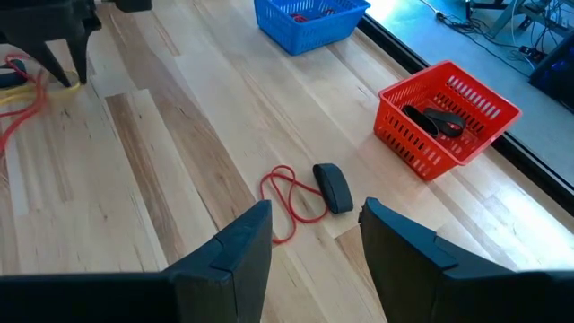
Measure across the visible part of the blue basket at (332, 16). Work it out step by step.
Real size ~ 14.6 cm
Edge pixels: (260, 27), (354, 27)
Size in the image = 354 - 260 = 94 px
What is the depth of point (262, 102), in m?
0.352
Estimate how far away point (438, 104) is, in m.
0.403
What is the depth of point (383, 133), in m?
0.341
